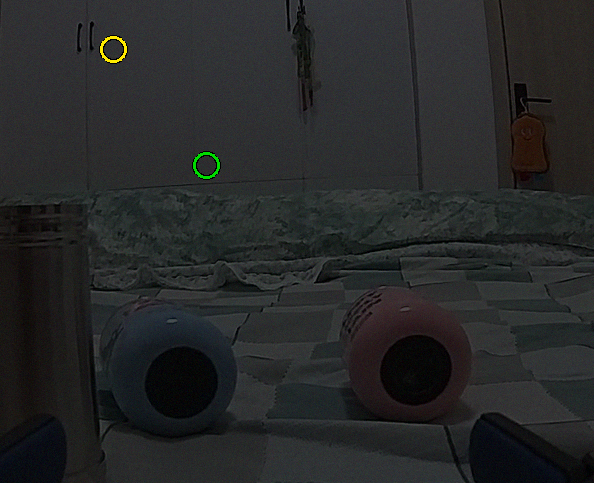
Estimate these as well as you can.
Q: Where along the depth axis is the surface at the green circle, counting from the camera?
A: ~8ft.
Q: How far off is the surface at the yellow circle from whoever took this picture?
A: ~8ft.
